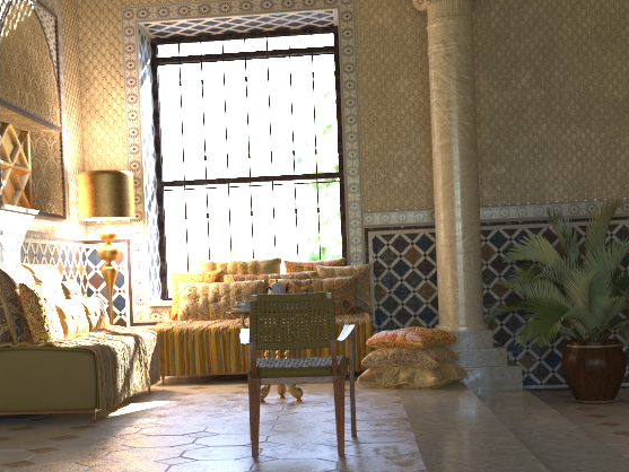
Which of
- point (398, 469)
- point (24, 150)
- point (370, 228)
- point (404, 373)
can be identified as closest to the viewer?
point (398, 469)

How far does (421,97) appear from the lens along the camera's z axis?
13.9m

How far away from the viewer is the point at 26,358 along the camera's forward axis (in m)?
9.32

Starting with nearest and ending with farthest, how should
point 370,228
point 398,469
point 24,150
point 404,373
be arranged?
1. point 398,469
2. point 404,373
3. point 24,150
4. point 370,228

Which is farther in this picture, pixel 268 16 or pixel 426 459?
pixel 268 16

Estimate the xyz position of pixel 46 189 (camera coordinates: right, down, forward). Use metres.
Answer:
(-3.44, -0.61, 12.70)

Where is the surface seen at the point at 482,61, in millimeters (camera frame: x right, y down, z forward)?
(2264, -2352, 13895)

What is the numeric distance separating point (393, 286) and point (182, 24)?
4.77 meters

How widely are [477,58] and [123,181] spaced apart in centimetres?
506

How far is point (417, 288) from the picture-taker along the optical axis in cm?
1382

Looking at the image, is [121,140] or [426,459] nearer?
[426,459]

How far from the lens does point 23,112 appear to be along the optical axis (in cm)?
1144

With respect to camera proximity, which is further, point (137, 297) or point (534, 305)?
point (137, 297)

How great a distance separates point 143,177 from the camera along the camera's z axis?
14.0 meters

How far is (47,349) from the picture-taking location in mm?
9329

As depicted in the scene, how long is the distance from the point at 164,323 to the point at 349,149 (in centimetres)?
350

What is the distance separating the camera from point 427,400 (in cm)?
1031

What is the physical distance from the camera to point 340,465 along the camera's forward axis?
6.91m

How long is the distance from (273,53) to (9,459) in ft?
28.9

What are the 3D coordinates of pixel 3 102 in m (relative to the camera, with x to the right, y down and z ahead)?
(-3.40, -1.47, 10.82)

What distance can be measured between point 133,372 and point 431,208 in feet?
16.9

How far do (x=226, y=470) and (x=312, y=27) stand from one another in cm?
938

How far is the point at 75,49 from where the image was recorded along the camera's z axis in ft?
45.7
